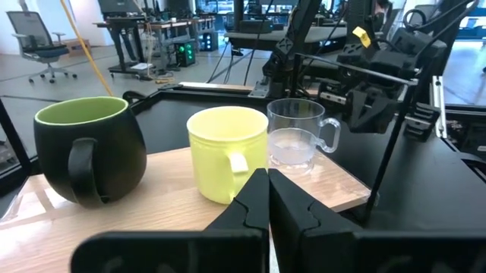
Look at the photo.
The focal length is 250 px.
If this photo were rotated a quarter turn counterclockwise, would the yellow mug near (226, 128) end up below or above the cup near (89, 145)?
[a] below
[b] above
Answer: b
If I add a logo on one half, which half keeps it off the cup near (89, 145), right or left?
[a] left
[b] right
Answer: b
